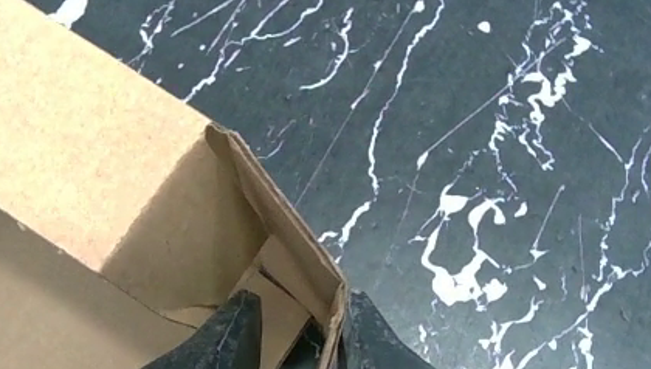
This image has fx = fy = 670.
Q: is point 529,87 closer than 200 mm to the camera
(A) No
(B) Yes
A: A
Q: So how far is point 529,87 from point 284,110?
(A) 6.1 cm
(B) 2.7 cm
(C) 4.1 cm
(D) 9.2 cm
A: D
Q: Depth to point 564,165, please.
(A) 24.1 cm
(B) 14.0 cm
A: A
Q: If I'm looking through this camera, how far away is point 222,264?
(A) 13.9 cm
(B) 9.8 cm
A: A
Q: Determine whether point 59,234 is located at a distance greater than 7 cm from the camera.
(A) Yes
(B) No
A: A
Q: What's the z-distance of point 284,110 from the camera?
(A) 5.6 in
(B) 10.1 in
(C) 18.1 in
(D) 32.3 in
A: B
